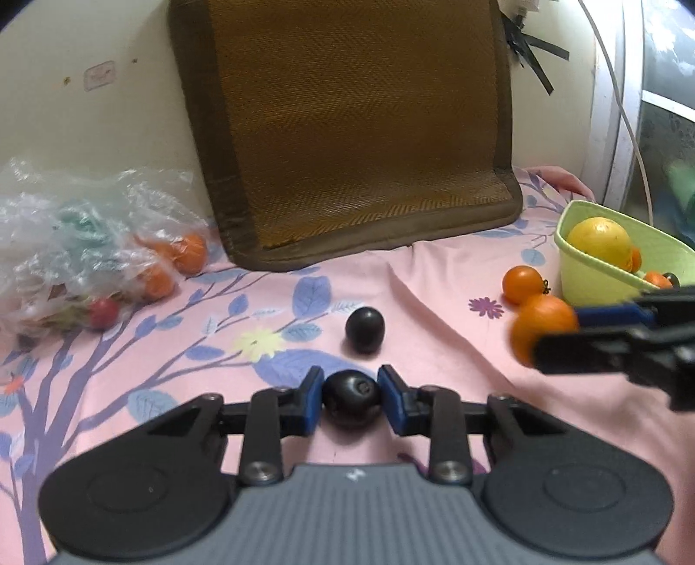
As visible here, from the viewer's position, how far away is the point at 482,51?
27.9cm

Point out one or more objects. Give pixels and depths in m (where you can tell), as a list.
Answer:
- brown woven cushion (348, 131): 0.290 m
- pink floral bedsheet (435, 296): 0.225 m
- black plum (351, 391): 0.135 m
- small white wall plate (100, 76)
- cream wall (87, 122)

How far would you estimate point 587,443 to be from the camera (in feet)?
0.18

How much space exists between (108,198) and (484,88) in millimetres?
420

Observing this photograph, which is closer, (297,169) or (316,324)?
(316,324)

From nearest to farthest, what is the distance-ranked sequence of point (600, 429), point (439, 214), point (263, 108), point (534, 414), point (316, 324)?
point (534, 414), point (600, 429), point (316, 324), point (263, 108), point (439, 214)

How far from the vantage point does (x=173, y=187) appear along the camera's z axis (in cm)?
26.1

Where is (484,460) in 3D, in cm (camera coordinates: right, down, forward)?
(5.8, 7.3, 12.5)

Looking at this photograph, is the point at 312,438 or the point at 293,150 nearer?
the point at 312,438

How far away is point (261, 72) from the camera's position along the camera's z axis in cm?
23.1

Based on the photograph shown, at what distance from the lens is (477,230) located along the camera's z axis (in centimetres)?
32.5

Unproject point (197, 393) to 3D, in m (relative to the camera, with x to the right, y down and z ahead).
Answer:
(-0.088, 0.052, 0.159)

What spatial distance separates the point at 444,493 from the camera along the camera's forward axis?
0.05 meters

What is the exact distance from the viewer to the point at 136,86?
7.70 inches

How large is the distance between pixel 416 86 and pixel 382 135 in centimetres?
6.9

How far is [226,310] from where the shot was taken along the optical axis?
0.22 meters

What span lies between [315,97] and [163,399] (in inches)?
10.96

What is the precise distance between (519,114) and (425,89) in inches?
7.29
